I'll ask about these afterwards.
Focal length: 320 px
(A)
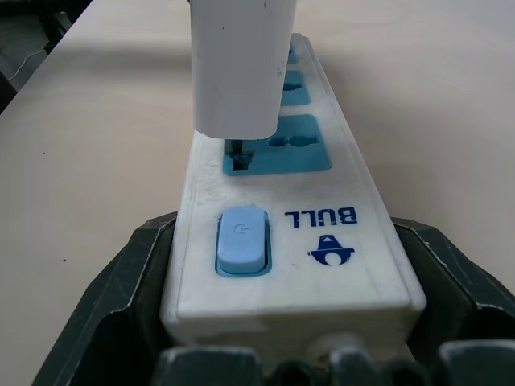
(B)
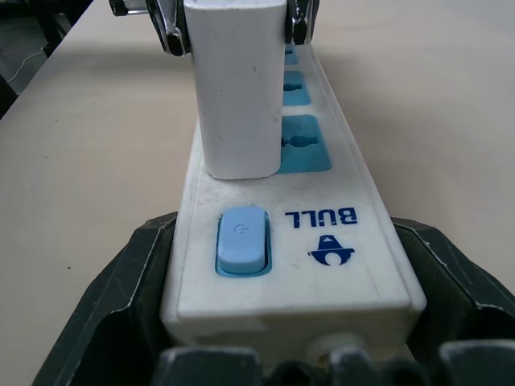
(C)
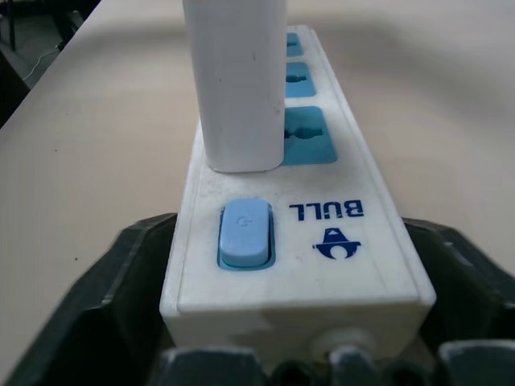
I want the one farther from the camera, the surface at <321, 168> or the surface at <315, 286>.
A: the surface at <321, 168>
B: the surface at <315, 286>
A
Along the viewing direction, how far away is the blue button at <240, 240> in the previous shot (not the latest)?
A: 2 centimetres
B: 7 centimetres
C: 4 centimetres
B
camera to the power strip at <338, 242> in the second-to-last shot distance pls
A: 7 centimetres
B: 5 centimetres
A
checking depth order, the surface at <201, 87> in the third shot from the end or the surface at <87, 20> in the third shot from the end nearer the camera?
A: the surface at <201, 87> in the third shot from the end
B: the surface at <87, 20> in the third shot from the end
A
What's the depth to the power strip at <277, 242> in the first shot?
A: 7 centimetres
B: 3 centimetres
A
